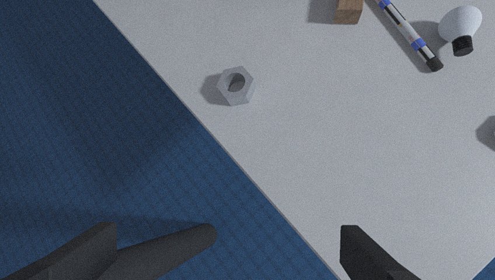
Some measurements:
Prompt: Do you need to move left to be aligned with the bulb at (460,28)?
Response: No

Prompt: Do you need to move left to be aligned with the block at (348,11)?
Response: No

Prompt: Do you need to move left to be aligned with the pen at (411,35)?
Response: No

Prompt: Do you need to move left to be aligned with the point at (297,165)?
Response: No

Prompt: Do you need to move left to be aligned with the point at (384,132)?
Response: No

